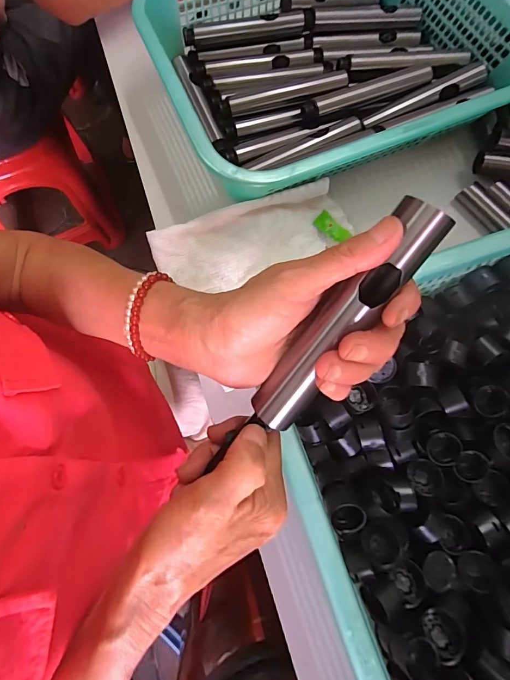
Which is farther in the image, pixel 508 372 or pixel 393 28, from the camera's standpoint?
pixel 393 28

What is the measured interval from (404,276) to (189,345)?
0.379 feet

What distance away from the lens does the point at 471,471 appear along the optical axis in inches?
13.67

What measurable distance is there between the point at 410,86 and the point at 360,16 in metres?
0.137

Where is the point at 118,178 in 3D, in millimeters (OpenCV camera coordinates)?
(-472, -558, 1131)

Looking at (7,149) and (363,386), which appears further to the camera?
(7,149)

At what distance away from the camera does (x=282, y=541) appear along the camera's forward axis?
0.382m

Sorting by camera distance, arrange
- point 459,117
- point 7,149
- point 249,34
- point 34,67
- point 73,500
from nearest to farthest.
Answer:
1. point 73,500
2. point 459,117
3. point 249,34
4. point 34,67
5. point 7,149

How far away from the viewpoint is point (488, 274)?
1.088 feet

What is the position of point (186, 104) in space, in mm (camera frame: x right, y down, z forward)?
(-65, -224, 306)

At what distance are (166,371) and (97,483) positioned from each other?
0.211 meters

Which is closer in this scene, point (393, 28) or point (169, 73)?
point (169, 73)

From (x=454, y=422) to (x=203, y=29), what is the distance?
49.8cm

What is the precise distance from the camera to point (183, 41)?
15.92 inches

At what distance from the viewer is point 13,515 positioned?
198mm

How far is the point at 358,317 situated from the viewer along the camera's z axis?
196 millimetres

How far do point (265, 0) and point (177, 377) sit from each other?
0.506 metres

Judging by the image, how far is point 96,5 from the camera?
36.9 cm

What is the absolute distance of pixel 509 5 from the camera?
1.238ft

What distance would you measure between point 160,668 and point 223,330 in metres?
1.051

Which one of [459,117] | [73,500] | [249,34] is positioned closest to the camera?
[73,500]

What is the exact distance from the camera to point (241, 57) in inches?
16.53

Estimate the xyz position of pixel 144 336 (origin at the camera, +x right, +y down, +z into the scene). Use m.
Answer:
(-0.072, -0.005, 0.233)
